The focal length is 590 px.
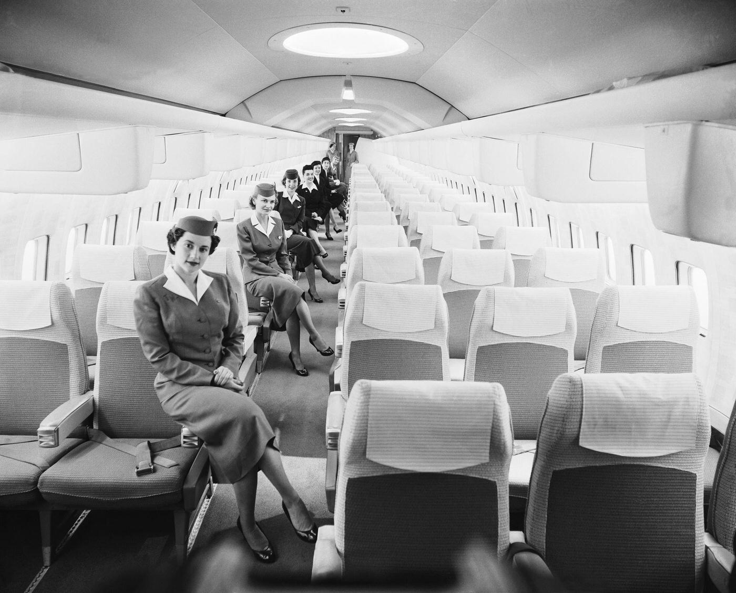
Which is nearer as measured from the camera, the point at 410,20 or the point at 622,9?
the point at 622,9

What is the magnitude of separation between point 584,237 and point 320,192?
6117mm

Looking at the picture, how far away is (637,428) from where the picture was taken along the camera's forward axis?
1949 mm

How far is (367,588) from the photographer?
0.83 metres

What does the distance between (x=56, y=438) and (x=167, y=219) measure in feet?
25.6

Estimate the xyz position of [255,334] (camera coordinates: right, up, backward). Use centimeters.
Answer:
(-89, -30, -470)

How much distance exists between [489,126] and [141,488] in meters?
3.60

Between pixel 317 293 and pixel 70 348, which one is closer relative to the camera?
pixel 70 348

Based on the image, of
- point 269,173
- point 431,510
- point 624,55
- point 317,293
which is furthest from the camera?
point 269,173

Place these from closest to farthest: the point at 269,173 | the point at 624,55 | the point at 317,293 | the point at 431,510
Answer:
the point at 431,510 < the point at 624,55 < the point at 317,293 < the point at 269,173

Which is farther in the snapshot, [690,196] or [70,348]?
[70,348]

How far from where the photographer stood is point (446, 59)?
15.1ft

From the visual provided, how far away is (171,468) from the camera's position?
2.99m

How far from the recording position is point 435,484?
192 centimetres

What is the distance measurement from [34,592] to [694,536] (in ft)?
9.56

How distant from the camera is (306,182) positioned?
11484 millimetres

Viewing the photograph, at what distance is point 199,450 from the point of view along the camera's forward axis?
3.14 m

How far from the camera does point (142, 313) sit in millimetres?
3053

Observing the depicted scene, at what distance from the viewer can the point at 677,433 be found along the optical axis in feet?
6.41

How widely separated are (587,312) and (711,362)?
0.92m

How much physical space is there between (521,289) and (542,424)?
1.51 meters

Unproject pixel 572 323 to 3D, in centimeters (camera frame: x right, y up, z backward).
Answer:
(116, -16, -336)

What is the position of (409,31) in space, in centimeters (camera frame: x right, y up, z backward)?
(26, 167, -373)
